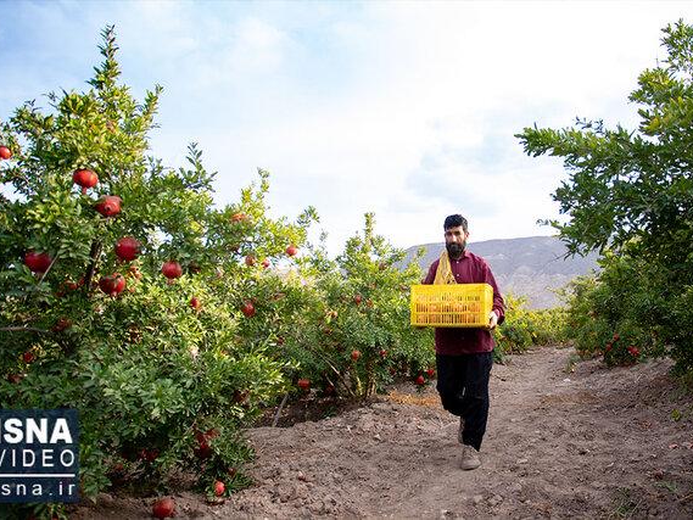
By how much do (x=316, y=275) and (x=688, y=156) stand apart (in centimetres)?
452

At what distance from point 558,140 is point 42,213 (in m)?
3.03

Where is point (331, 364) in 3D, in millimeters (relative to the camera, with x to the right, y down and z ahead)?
(-180, 1301, 6985)

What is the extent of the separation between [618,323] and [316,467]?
21.5 ft

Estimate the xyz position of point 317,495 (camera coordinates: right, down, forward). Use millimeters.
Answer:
(-227, 1832, 4388)

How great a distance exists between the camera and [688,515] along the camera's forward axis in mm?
3378

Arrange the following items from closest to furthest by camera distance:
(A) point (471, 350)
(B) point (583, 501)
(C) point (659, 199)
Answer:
(C) point (659, 199), (B) point (583, 501), (A) point (471, 350)

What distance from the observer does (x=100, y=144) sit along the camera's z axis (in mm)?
3305

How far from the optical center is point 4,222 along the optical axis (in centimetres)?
334

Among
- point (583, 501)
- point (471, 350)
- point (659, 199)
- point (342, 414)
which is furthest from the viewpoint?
point (342, 414)

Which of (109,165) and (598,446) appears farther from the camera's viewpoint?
(598,446)

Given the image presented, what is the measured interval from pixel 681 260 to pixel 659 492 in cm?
160

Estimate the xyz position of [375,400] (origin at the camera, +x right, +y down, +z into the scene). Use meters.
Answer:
(0.38, 1.82, 7.31)

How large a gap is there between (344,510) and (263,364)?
1273mm

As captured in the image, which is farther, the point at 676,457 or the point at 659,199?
the point at 676,457

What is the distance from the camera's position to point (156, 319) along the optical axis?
3.75 metres

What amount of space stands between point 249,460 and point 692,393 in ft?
15.9

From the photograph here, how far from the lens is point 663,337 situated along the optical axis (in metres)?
5.49

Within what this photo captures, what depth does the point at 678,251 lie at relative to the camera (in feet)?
11.4

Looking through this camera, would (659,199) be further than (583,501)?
No

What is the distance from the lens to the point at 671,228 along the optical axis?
10.6 ft

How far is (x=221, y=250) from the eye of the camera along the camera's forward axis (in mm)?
3588

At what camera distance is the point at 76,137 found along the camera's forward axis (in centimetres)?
325
